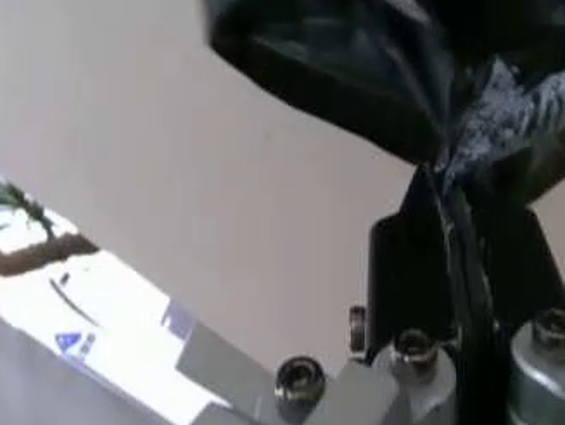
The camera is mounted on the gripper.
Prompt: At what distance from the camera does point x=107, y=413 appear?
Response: roughly 133 centimetres

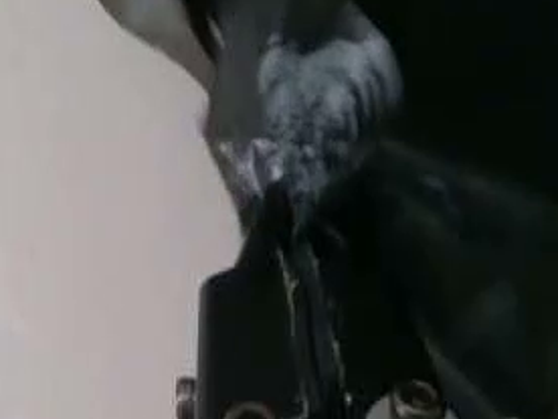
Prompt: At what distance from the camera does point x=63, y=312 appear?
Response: roughly 32 centimetres

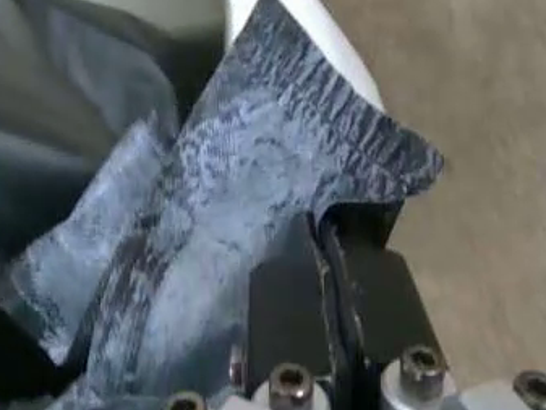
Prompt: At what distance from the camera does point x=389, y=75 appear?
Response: roughly 45 centimetres

